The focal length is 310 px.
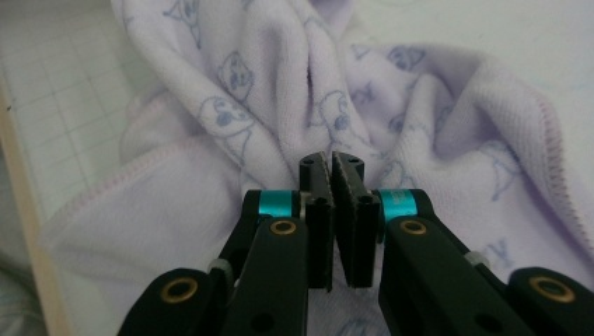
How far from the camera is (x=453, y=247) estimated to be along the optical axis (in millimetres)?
63

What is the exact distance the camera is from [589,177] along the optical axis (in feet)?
0.566

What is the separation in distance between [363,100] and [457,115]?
0.176 feet

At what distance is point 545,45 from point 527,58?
0.024 m

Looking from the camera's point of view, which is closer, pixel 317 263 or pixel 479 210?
pixel 317 263

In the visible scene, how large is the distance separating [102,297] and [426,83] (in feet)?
0.630

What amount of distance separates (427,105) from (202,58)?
0.413ft

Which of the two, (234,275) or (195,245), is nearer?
(234,275)

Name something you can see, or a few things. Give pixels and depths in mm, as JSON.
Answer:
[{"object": "towel", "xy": [231, 90], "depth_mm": 156}]

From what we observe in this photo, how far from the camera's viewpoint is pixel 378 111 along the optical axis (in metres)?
0.178

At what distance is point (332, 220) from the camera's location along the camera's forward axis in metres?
0.081

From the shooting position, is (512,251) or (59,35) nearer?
(512,251)

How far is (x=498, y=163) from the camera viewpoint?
12.1 cm

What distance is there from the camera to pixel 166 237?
13.6 centimetres

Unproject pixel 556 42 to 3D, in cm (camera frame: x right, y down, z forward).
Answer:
(19.9, -9.6, 23.2)

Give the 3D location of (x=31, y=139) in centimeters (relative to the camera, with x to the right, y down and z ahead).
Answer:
(-16.3, -1.7, 18.6)

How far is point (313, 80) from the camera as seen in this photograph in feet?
0.484

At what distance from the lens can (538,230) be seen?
13.1cm
